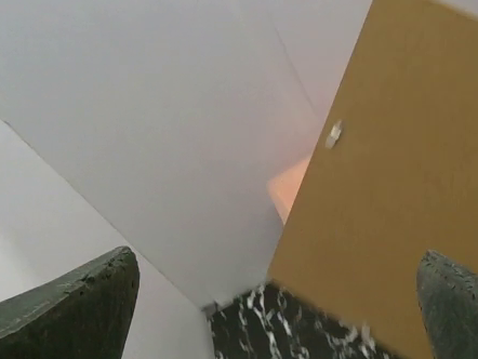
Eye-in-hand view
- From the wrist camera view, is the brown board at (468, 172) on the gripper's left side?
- No
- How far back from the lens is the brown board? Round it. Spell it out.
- Thirty-four centimetres
